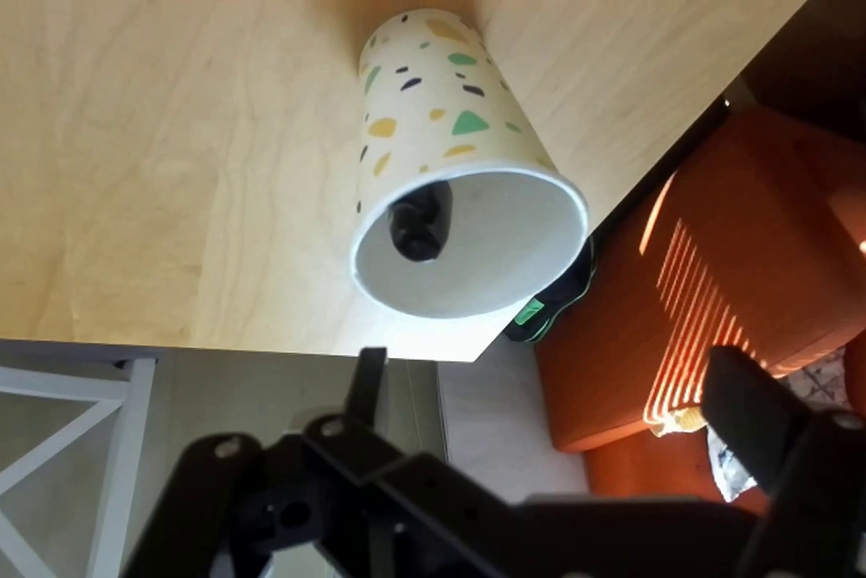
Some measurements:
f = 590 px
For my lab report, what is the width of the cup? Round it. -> approx. 0.07 metres
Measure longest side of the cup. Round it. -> approx. 0.11 metres
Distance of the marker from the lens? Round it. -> approx. 0.17 metres
